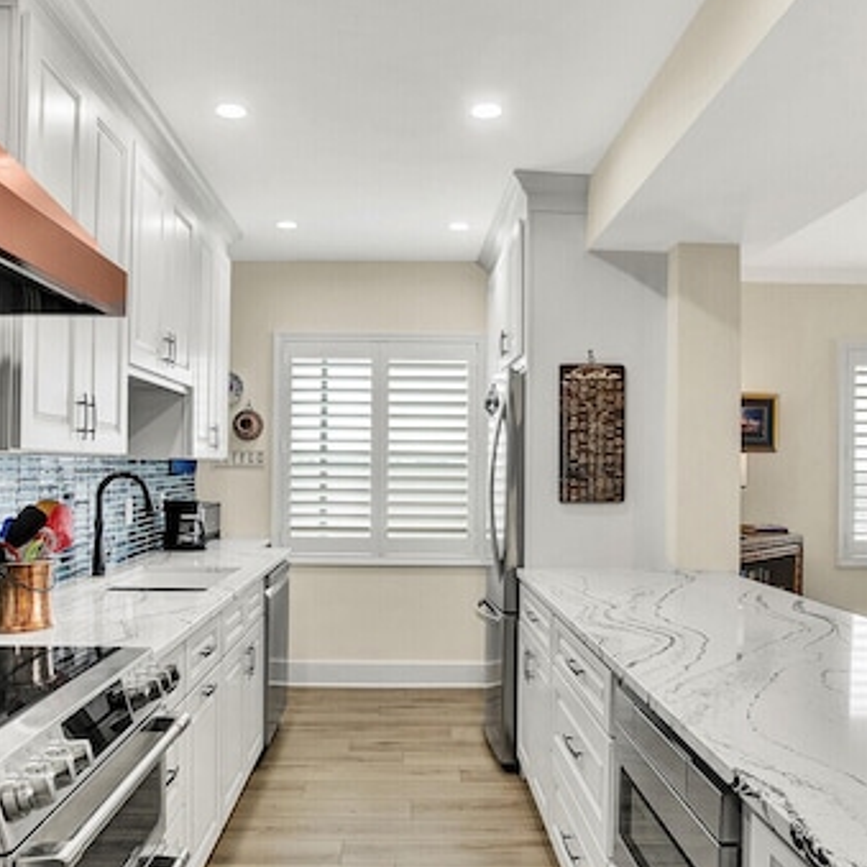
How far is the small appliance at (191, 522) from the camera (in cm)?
440.6
